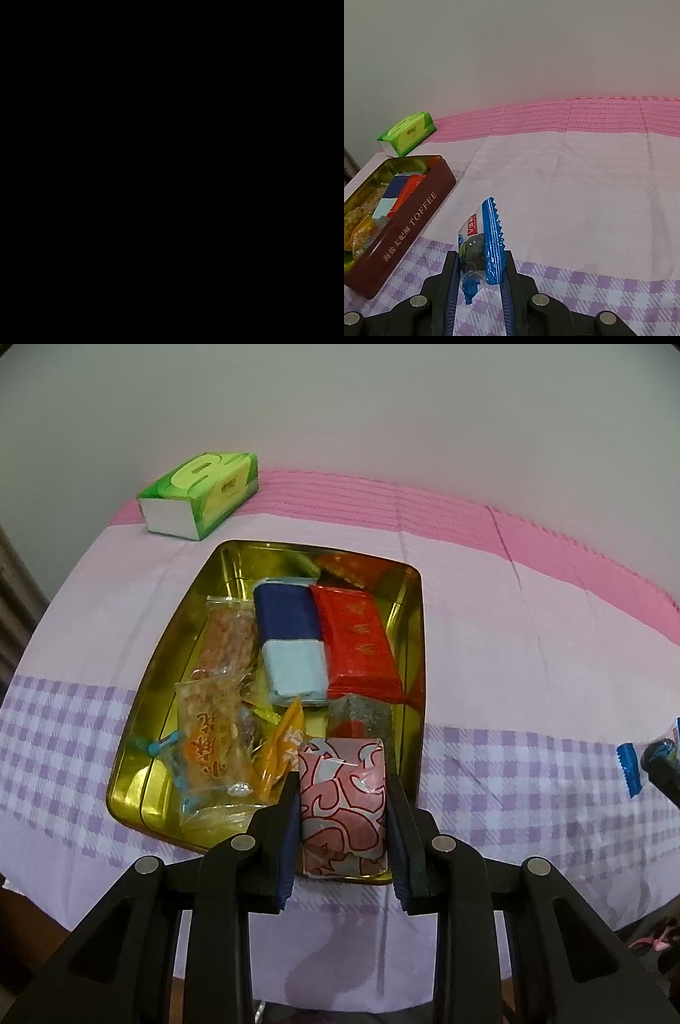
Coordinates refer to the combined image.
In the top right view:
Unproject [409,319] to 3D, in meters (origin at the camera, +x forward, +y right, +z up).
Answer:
(0.055, -0.032, -0.049)

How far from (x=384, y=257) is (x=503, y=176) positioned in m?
0.20

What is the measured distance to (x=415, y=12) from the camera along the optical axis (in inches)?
16.91

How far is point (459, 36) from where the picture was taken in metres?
0.46

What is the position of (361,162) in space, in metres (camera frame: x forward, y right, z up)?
(0.981, -0.777, 0.056)

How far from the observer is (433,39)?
476 millimetres

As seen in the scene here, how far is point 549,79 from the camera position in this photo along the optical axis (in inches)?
18.77

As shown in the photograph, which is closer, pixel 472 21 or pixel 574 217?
pixel 574 217

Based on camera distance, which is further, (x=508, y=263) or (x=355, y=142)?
(x=355, y=142)

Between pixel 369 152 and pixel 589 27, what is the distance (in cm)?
99.0

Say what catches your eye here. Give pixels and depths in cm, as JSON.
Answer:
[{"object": "dark sweet", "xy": [482, 241], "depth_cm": 10.7}]

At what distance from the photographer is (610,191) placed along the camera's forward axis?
0.824 ft

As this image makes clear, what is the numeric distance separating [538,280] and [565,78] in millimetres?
419

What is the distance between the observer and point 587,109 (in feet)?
1.40

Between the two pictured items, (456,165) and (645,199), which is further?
(456,165)

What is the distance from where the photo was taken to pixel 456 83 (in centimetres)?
55.4

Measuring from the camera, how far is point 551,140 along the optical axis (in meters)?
0.37

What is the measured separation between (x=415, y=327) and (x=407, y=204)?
23.4cm
